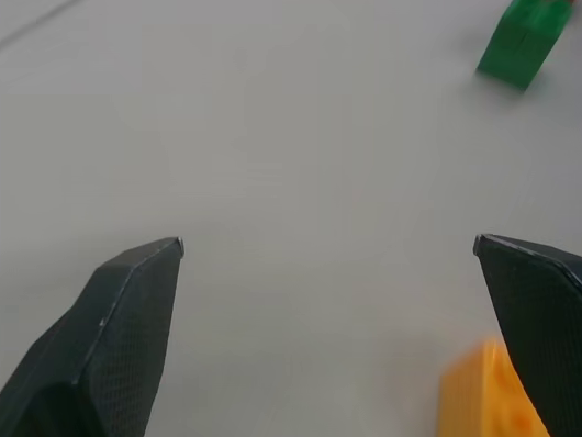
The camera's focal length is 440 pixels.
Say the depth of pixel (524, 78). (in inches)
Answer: around 9.5 inches
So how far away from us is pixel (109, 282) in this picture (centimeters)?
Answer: around 6.9 centimeters
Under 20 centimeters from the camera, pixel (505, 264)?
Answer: yep
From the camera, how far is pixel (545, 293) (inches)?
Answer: around 3.0 inches
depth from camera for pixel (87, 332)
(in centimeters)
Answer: around 6.0 centimeters
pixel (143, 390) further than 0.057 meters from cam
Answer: yep
